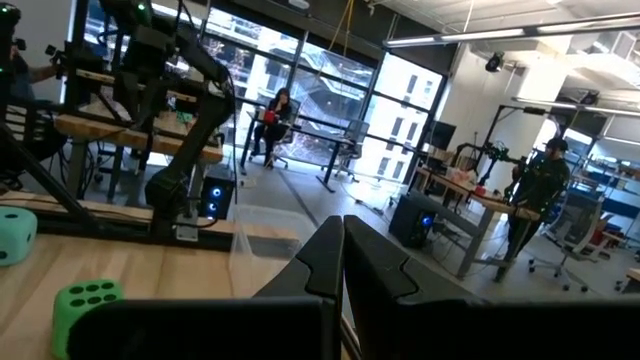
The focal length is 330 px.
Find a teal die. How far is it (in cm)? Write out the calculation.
Location: (18, 220)
Endpoints: (18, 208), (18, 262)
Size in pixels = 262 - 208 = 54 px
Actual size ≈ 9.6 cm
Depth = focal length * actual size / size in pixels = 330 * 9.6 / 54 = 58.7 cm
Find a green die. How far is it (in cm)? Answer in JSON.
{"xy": [85, 295], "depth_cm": 45.5}
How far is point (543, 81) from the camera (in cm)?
453.8
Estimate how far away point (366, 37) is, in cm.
486.4
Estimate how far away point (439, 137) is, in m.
4.25
